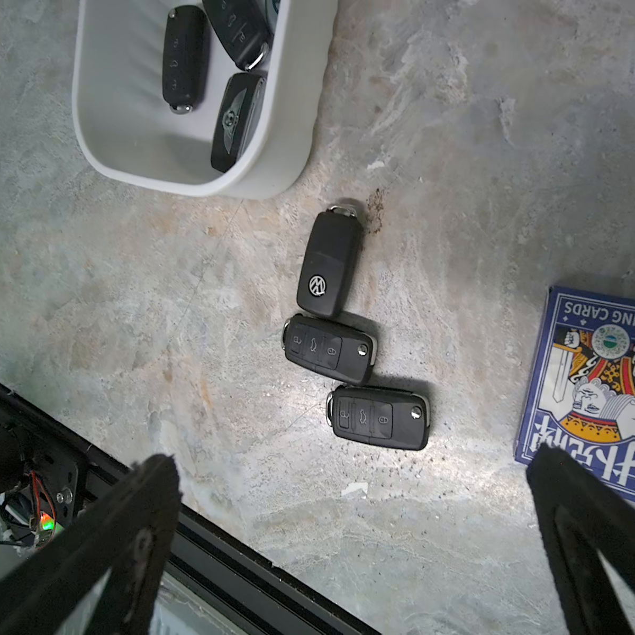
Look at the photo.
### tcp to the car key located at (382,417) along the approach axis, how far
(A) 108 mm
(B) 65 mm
(A) 108 mm

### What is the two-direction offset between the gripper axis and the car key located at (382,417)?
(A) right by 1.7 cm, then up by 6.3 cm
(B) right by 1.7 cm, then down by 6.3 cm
(B) right by 1.7 cm, then down by 6.3 cm

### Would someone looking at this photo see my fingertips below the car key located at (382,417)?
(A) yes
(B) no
(A) yes

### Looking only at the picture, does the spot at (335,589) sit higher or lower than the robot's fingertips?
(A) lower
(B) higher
(A) lower

